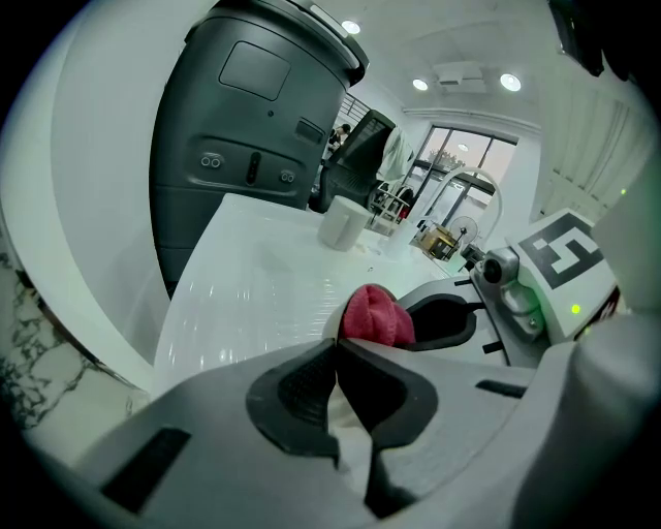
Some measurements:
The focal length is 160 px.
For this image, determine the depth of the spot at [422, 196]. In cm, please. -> Depth: 456.7 centimetres.
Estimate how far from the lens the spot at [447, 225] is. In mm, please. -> 3941 millimetres from the camera.
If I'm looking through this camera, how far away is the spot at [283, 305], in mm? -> Looks like 169 millimetres.
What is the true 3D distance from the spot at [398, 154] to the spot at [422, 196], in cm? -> Estimated: 501.5 centimetres.
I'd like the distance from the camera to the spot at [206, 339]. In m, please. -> Estimated at 0.091 metres.
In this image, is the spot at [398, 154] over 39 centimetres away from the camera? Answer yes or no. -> yes
